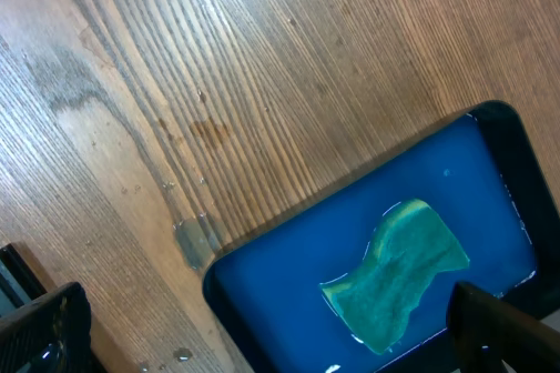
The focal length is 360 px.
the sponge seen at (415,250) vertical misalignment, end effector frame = 10.5 cm down
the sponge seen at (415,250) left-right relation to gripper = right
